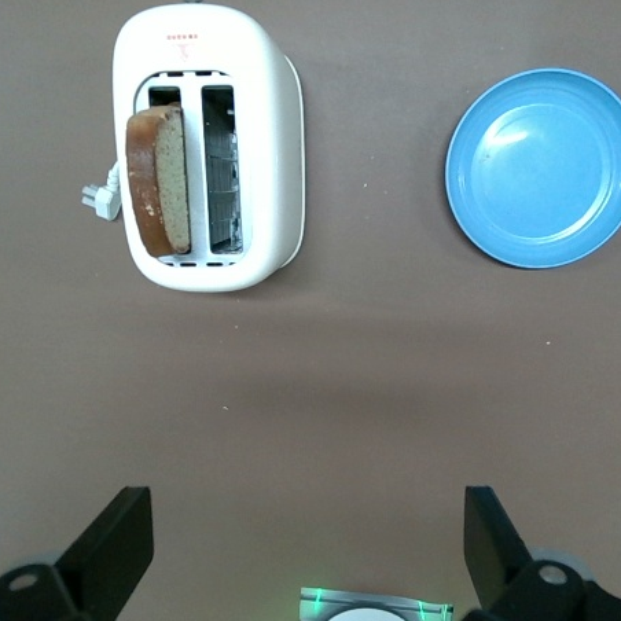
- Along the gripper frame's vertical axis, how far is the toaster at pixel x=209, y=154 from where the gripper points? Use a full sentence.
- The up/down offset of the toaster at pixel x=209, y=154 from the tool axis, in the gripper's frame, is 15.4 centimetres up.
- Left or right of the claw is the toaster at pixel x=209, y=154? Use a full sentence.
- To reach the toaster at pixel x=209, y=154, the hand has to go left.
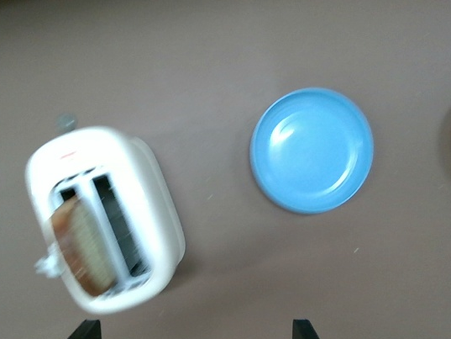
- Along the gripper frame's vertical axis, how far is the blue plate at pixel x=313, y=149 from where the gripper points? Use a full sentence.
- The up/down offset of the blue plate from the tool axis, in the gripper's frame, is 11.9 centimetres up.
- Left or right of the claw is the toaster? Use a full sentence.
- To reach the toaster, the hand has to go left.
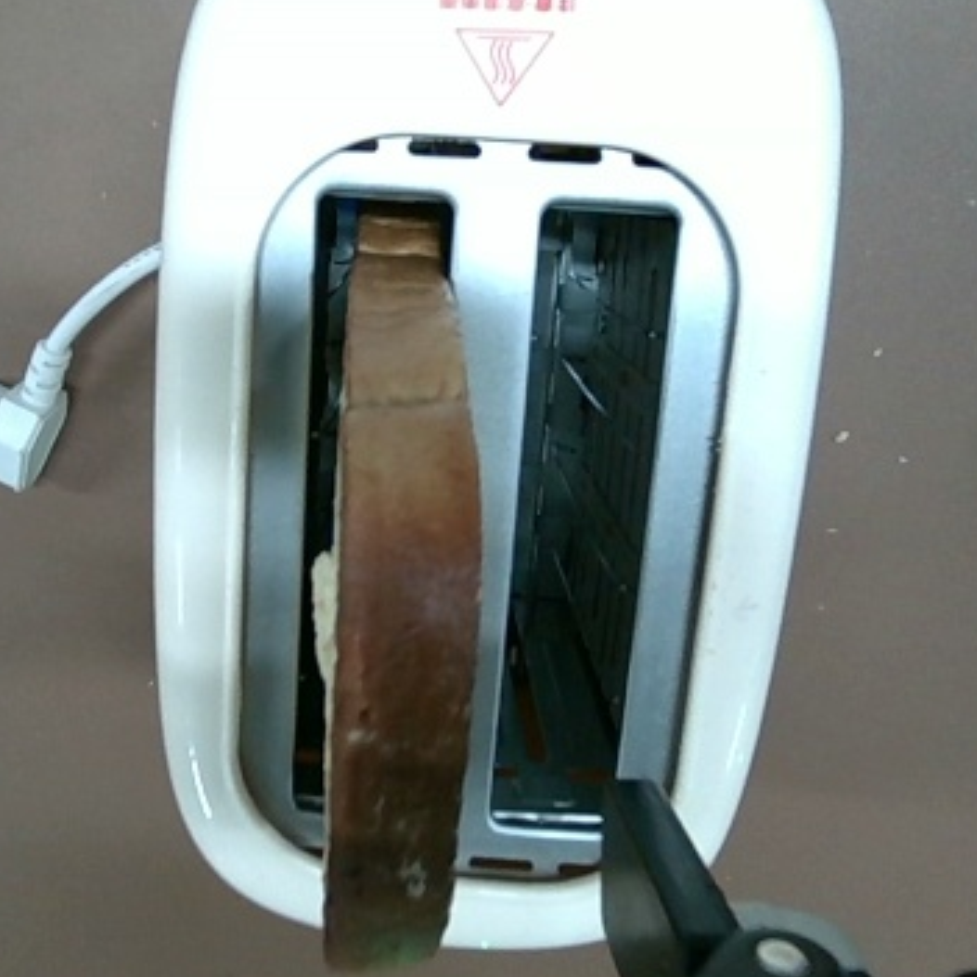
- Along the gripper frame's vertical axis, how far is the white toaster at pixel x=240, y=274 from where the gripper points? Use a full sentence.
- The up/down offset of the white toaster at pixel x=240, y=274 from the tool axis, in the gripper's frame, is 8.1 centimetres up.
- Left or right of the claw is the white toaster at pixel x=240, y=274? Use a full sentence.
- To reach the white toaster at pixel x=240, y=274, the hand has to go left.
